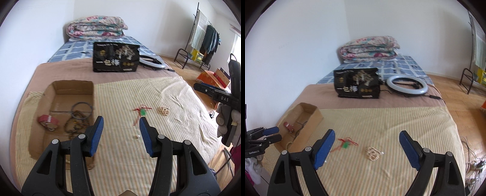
[request] Range to the pendant at 345,145, in inches? Digits only.
[reply] 11.2
[request] Tell which is farther away: the point at 413,99 or the point at 312,127.
[reply] point at 413,99
[request] Which is nearer in depth, the point at 392,158 or the box at 311,117?
[reply] point at 392,158
